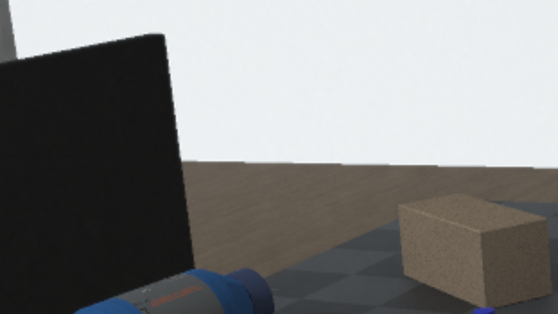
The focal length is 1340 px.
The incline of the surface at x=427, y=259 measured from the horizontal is 90°.
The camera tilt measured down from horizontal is 10°.
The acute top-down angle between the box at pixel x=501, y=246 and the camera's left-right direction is 68°.
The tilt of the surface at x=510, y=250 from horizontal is 90°.
